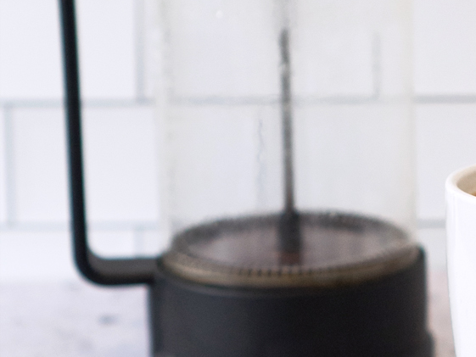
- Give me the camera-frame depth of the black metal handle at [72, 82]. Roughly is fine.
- ~70 centimeters
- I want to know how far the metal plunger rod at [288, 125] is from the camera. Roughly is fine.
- ~74 centimeters
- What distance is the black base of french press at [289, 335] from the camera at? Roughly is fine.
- ~69 centimeters
